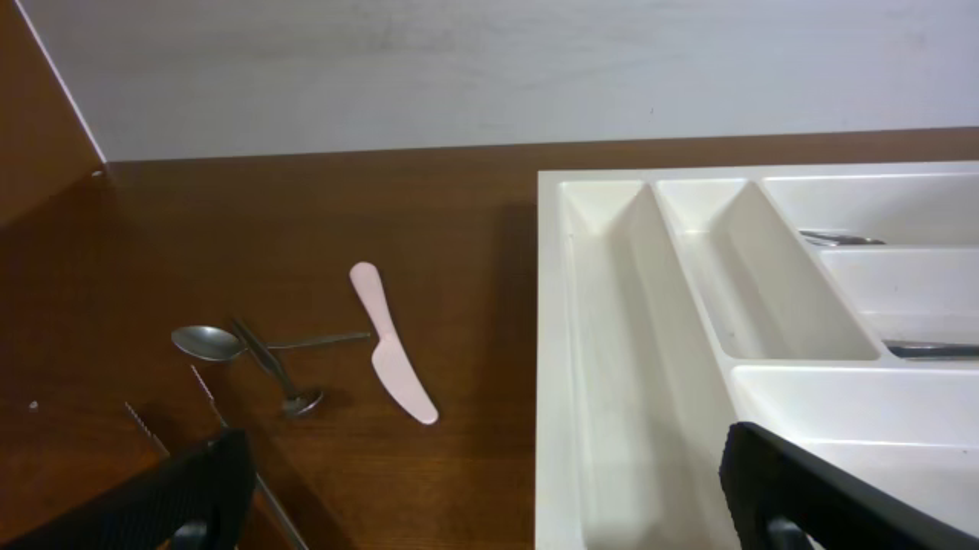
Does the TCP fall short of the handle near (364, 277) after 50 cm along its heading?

No

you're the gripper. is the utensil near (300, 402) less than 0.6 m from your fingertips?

Yes

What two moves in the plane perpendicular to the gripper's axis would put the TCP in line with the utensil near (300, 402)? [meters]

0.117 m left, then 0.130 m down

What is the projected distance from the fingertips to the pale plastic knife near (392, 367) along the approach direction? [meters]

0.192 m

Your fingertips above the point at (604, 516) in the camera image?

Yes

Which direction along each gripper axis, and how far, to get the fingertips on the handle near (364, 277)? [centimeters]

10.3 cm left, then 10.6 cm down, then 29.0 cm forward

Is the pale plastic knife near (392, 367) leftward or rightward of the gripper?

Left

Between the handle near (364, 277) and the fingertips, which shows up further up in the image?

The handle near (364, 277)

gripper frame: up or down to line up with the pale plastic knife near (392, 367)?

Down

